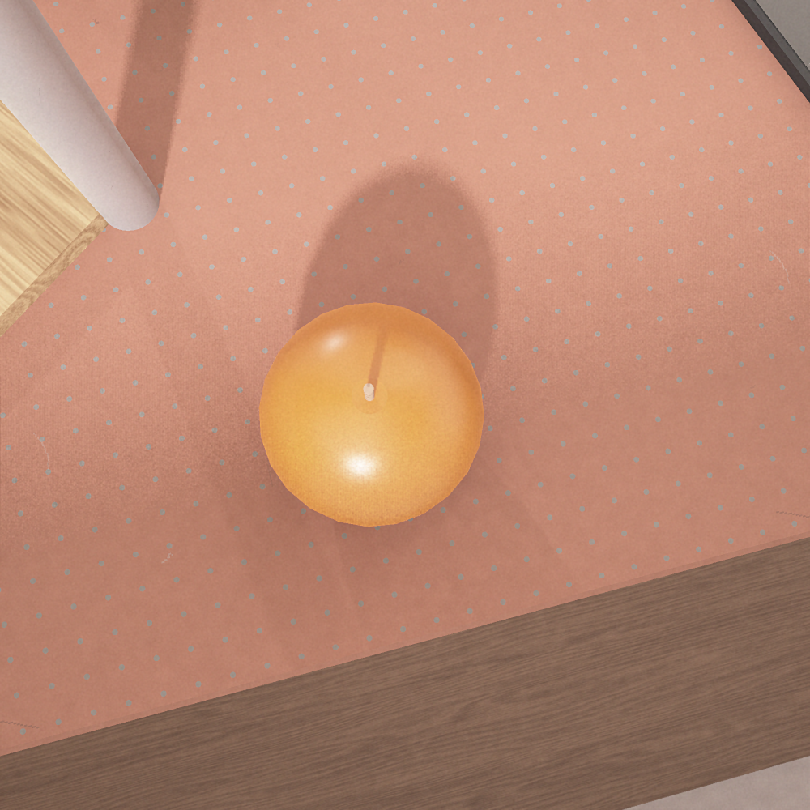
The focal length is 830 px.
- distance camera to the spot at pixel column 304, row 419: 21.1 centimeters
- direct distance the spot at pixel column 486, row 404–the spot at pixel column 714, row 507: 8.0 centimeters
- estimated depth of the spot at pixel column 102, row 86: 28.4 centimeters
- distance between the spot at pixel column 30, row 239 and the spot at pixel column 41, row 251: 0.6 centimeters
